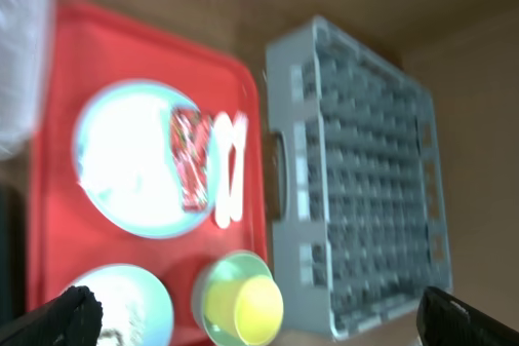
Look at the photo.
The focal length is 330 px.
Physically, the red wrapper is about 13 cm in length.
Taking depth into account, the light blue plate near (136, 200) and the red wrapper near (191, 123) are 12 cm apart.
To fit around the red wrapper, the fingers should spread 4 cm.
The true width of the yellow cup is 7 cm.
